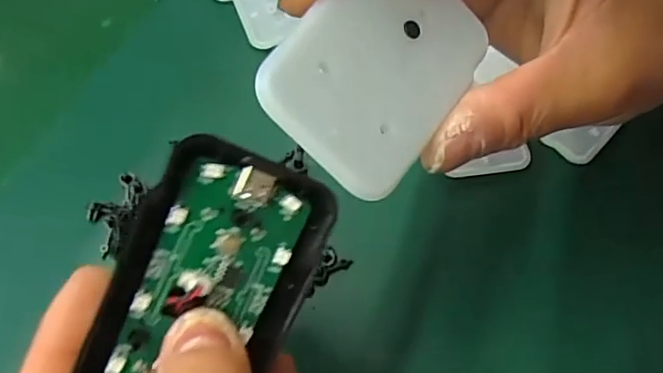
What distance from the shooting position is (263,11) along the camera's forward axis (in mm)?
290

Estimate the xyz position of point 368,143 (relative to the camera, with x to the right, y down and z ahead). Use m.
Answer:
(0.009, -0.010, 0.134)

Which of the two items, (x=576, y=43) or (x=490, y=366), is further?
(x=490, y=366)

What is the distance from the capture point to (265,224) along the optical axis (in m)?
0.148

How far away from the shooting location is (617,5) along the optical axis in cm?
14.8

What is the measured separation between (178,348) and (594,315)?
0.157 metres

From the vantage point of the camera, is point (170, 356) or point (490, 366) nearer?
point (170, 356)

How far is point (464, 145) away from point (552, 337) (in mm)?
108

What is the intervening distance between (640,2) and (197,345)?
14.3 cm

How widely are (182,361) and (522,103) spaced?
10.3 centimetres

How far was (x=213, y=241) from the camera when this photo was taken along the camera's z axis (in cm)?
14.5

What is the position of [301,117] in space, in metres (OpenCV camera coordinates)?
(-0.006, -0.015, 0.128)

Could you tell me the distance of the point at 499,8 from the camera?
183 millimetres

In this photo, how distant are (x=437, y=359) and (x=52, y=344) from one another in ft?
0.439

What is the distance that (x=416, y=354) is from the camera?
0.219 meters

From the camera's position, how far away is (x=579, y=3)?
0.146 m

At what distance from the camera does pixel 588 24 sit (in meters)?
0.148

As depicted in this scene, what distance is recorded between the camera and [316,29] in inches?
5.27

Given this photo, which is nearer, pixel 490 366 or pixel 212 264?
pixel 212 264

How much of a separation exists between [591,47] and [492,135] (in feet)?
0.121

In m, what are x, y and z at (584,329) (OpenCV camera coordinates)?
(0.095, 0.054, 0.214)
